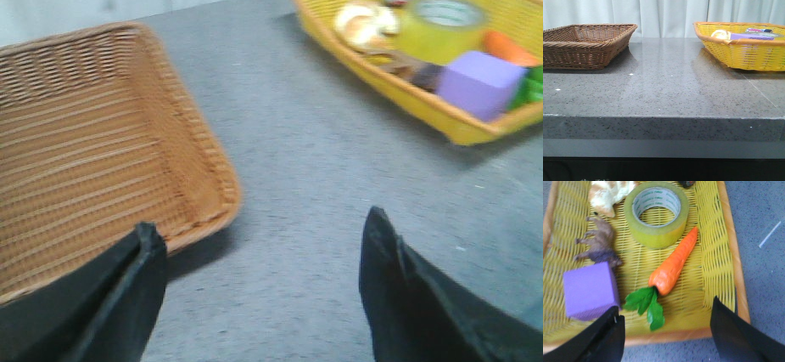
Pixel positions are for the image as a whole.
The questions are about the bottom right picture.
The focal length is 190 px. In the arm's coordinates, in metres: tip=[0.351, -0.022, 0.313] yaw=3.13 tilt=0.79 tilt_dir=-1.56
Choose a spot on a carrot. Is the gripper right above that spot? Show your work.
Carrot: at (675, 264)
Where the gripper would land: (670, 335)
Offset right in the image ≈ 0.012 m
Offset up in the image ≈ 0.107 m
Image right, in the arm's axes = (cos(yaw), sin(yaw)) = (cos(3.13), sin(3.13)) = (-1.000, 0.012)
Image up, in the arm's axes = (-sin(yaw), cos(yaw)) = (-0.012, -1.000)
Move = offset right × image right + offset up × image up = 0.012 × (-1.000, 0.012) + 0.107 × (-0.012, -1.000) = (-0.013, -0.107) m
Target = tip + move = (0.351, -0.022) + (-0.013, -0.107) = (0.338, -0.129) m
Distance to move = √((-0.013)² + (-0.107)²) = 0.108 m
Lined up (within 0.02 m)? 0.108 ≥ 0.02, so no
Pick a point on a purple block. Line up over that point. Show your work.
Purple block: at (590, 290)
Where the gripper would land: (670, 335)
Offset right in the image ≈ -0.104 m
Offset up in the image ≈ 0.057 m
Image right, in the arm's axes = (cos(yaw), sin(yaw)) = (cos(3.13), sin(3.13)) = (-1.000, 0.012)
Image up, in the arm's axes = (-sin(yaw), cos(yaw)) = (-0.012, -1.000)
Move = offset right × image right + offset up × image up = -0.104 × (-1.000, 0.012) + 0.057 × (-0.012, -1.000) = (0.103, -0.058) m
Target = tip + move = (0.351, -0.022) + (0.103, -0.058) = (0.454, -0.080) m
Distance to move = √(0.103² + (-0.058)²) = 0.118 m
Lined up before moving (within 0.02 m)? 0.118 ≥ 0.02, so no
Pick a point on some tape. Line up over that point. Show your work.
Tape: at (656, 212)
Where the gripper would land: (670, 335)
Offset right in the image ≈ -0.021 m
Offset up in the image ≈ 0.240 m
Image right, in the arm's axes = (cos(yaw), sin(yaw)) = (cos(3.13), sin(3.13)) = (-1.000, 0.012)
Image up, in the arm's axes = (-sin(yaw), cos(yaw)) = (-0.012, -1.000)
Move = offset right × image right + offset up × image up = -0.021 × (-1.000, 0.012) + 0.240 × (-0.012, -1.000) = (0.018, -0.240) m
Target = tip + move = (0.351, -0.022) + (0.018, -0.240) = (0.369, -0.262) m
Distance to move = √(0.018² + (-0.240)²) = 0.241 m
Lined up before moving (within 0.02 m)? 0.241 ≥ 0.02, so no
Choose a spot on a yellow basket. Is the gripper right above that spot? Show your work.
Yellow basket: at (720, 256)
Where the gripper would land: (670, 335)
Offset right in the image ≈ 0.082 m
Offset up in the image ≈ 0.116 m
Image right, in the arm's axes = (cos(yaw), sin(yaw)) = (cos(3.13), sin(3.13)) = (-1.000, 0.012)
Image up, in the arm's axes = (-sin(yaw), cos(yaw)) = (-0.012, -1.000)
Move = offset right × image right + offset up × image up = 0.082 × (-1.000, 0.012) + 0.116 × (-0.012, -1.000) = (-0.083, -0.115) m
Target = tip + move = (0.351, -0.022) + (-0.083, -0.115) = (0.268, -0.137) m
Distance to move = √((-0.083)² + (-0.115)²) = 0.142 m
Lined up (within 0.02 m)? 0.142 ≥ 0.02, so no
